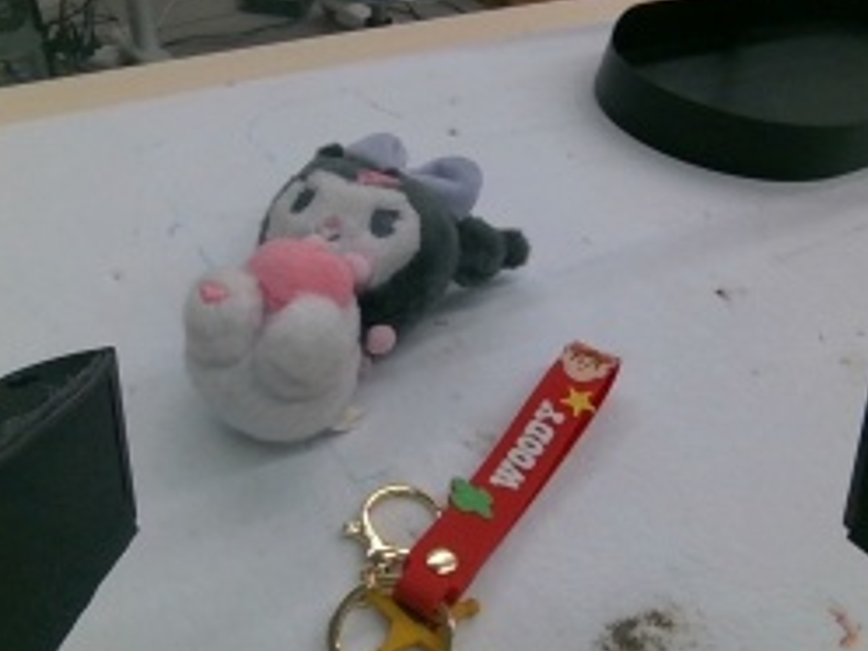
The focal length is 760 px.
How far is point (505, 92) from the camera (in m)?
0.416
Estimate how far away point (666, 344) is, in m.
0.274
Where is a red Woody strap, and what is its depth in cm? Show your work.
Pixel: (491, 498)
Edge pixels: (486, 463), (534, 499)
Size in pixels = √((534 − 486)² + (499 − 463)²) = 60 px
Physical size ≈ 1.6 cm
Depth = focal length × physical size / size in pixels = 760 × 1.6 / 60 = 20.3 cm
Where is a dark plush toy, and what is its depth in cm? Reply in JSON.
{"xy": [383, 208], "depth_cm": 23.3}
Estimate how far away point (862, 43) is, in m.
0.514
